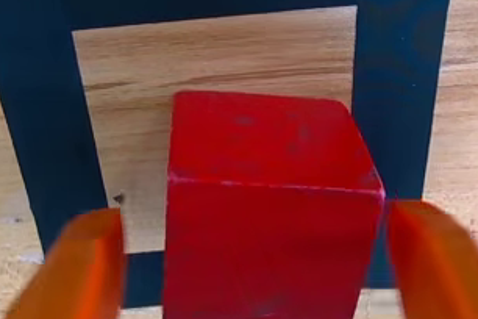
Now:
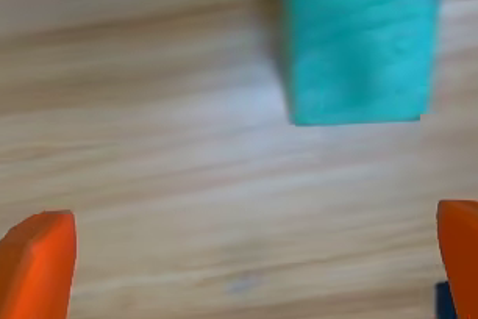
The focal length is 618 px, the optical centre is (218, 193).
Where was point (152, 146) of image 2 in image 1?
out of view
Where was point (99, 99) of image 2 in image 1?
out of view
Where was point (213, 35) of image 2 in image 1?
out of view
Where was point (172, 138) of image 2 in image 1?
out of view
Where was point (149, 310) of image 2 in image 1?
out of view
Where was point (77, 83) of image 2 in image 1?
out of view
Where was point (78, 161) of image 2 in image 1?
out of view
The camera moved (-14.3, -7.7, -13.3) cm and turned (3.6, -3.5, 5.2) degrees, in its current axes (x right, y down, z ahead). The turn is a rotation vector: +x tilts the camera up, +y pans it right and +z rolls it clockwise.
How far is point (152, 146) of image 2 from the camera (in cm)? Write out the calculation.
Match in image 1: out of view, so can't triangulate
Depth ≈ 22.9 cm
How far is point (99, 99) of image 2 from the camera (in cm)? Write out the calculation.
Match in image 1: out of view, so can't triangulate
Depth ≈ 21.9 cm
